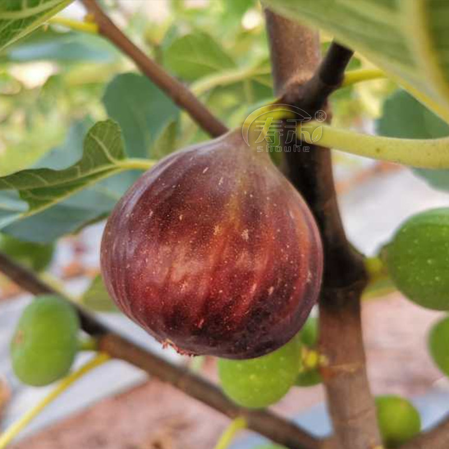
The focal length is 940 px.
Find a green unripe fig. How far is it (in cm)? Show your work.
Location: (45, 340)
Endpoints: (32, 384), (58, 297)
Size in the image = √((58 - 32)² + (384 - 297)²) = 91 px
Actual size ≈ 3.0 cm
Depth = focal length · actual size / size in the image = 940 · 3.0 / 91 = 31.0 cm
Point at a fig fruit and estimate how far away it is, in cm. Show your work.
Location: (214, 252)
Endpoints: (136, 182), (298, 328)
Size in the image = √((298 - 136)² + (328 - 182)²) = 218 px
Actual size ≈ 5.2 cm
Depth = focal length · actual size / size in the image = 940 · 5.2 / 218 = 22.4 cm
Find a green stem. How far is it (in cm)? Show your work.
Location: (76, 24)
Endpoints: (49, 19), (97, 30)
Size in the image = √((97 - 49)² + (30 - 19)²) = 49 px
Actual size ≈ 1.6 cm
Depth = focal length · actual size / size in the image = 940 · 1.6 / 49 = 30.7 cm
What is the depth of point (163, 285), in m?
0.222
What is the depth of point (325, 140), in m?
0.231
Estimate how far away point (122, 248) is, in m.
0.227
